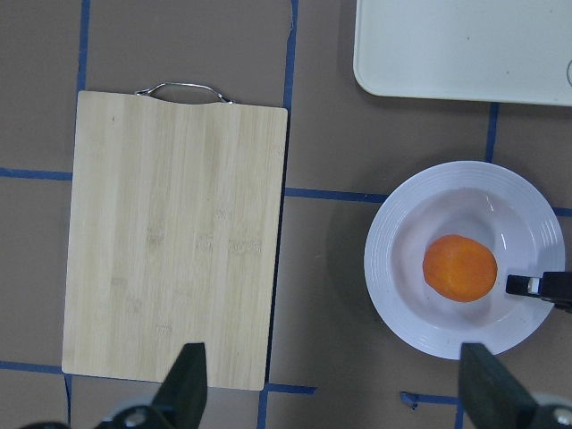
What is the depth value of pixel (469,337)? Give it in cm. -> 47 centimetres
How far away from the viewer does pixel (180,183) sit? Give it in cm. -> 48 centimetres
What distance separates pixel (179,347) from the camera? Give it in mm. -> 489 millimetres
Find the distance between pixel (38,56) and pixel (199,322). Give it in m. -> 0.36 metres
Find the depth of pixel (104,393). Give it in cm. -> 50 centimetres
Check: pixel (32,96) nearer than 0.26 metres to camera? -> no
